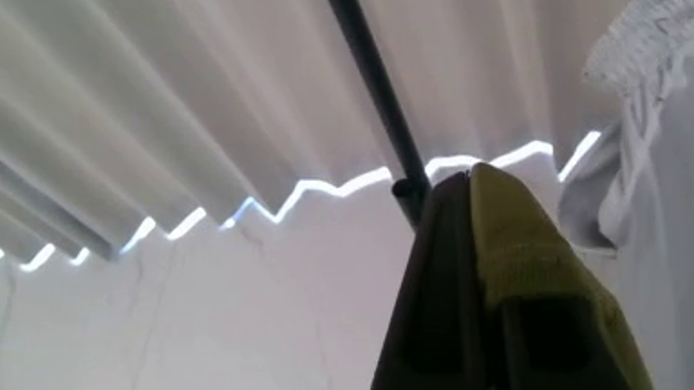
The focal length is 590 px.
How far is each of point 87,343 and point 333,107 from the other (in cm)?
91.9

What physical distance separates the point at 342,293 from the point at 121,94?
68.5 centimetres

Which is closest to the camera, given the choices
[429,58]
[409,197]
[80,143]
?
[409,197]

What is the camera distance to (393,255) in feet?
4.800

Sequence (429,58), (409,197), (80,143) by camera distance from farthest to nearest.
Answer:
1. (80,143)
2. (429,58)
3. (409,197)

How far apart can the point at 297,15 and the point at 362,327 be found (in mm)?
708

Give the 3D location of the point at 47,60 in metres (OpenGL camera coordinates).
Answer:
(-0.626, 0.285, -1.331)

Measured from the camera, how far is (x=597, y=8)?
1.105m

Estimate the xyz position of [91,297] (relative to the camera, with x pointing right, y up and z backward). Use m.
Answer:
(-0.712, -0.291, -1.751)

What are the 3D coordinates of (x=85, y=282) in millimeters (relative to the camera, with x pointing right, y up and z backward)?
(-746, -256, -1798)

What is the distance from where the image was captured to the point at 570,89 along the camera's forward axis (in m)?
1.257

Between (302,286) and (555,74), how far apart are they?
0.798 meters

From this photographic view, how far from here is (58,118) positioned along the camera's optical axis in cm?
146.5

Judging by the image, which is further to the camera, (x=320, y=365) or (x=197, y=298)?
(x=197, y=298)

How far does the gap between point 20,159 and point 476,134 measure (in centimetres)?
113.7

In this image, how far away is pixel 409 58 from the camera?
4.198ft

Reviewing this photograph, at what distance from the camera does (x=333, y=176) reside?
1.617 m

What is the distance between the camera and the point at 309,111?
4.681 ft

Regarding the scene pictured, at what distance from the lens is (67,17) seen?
124.5 cm

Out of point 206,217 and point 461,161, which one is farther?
point 206,217

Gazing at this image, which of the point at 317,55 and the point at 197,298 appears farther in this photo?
the point at 197,298

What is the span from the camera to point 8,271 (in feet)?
6.404

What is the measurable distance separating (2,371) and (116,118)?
796mm
